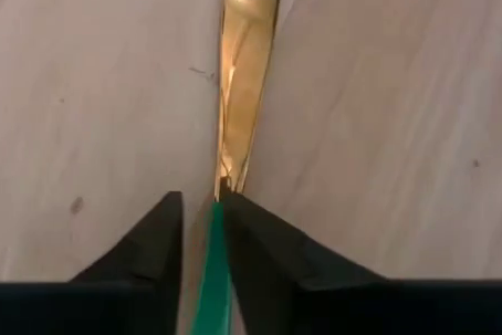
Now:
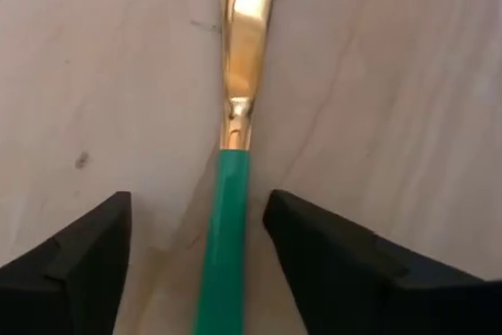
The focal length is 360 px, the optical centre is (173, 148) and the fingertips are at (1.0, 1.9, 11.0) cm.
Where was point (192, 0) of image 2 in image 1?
[191, 45]
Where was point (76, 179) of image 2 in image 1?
[71, 224]
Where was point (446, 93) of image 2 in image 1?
[418, 157]
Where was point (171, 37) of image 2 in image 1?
[170, 85]
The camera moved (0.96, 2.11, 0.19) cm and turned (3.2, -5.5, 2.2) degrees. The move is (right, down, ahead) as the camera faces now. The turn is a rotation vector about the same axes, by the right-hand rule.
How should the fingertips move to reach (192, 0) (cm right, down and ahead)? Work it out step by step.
Same point in image 1: (191, 45)
Lens distortion: small
Corrected for the turn = (191, 45) rotated by (-3.2, 5.5, -2.2) degrees = (222, 64)
Shift in y = 64 − 0 = 64 px
Pixels from centre = 64 − 148 = -84 px
Depth = (focal length × move down − pixels from centre × move ahead) ÷ shift = (360 × 2.11 − (-84) × 0.19) ÷ 64 = (759.6 − (-15.96)) ÷ 64 = 775.56 ÷ 64 = 12.1 cm
Right of the camera = (x − centre x) × depth ÷ focal length = (192 − 173) × 12.1 ÷ 360 = 0.6 cm
Down from the camera = (y − centre y) × depth ÷ focal length = (0 − 148) × 12.1 ÷ 360 = -5.0 cm
Offset = (right, down, depth) − fingertips = (0.6, -5.0, 12.1) − (1.0, 1.9, 11.0) = (-0.4, -6.9, 1.1) cm
Between the fingers? no
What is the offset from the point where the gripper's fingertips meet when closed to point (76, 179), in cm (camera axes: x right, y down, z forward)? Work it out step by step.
Same point in image 1: (71, 224)
Lens distortion: small
Corrected for the turn = (71, 224) rotated by (-3.2, 5.5, -2.2) degrees = (110, 247)
Shift in y = 247 − 179 = 68 px
Pixels from centre = 247 − 148 = 99 px
Depth = (focal length × move down − pixels from centre × move ahead) ÷ shift = (360 × 2.11 − 99 × 0.19) ÷ 68 = (759.6 − 18.81) ÷ 68 = 740.79 ÷ 68 = 10.9 cm
Right of the camera = (x − centre x) × depth ÷ focal length = (76 − 173) × 10.9 ÷ 360 = -2.9 cm
Down from the camera = (y − centre y) × depth ÷ focal length = (179 − 148) × 10.9 ÷ 360 = 0.9 cm
Offset = (right, down, depth) − fingertips = (-2.9, 0.9, 10.9) − (1.0, 1.9, 11.0) = (-3.9, -1.0, -0.1) cm
Between the fingers? maybe
